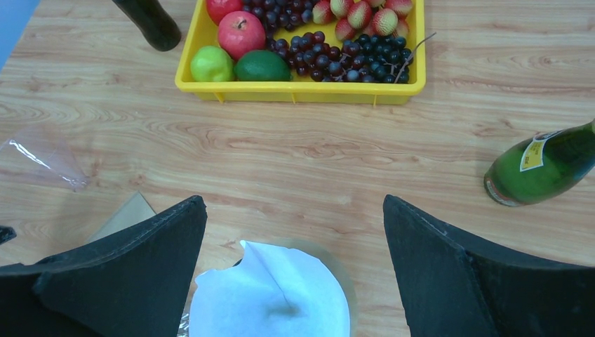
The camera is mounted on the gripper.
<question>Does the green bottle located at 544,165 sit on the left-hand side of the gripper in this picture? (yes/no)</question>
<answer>no</answer>
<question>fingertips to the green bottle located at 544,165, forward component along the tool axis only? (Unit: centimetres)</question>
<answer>~10.7 cm</answer>
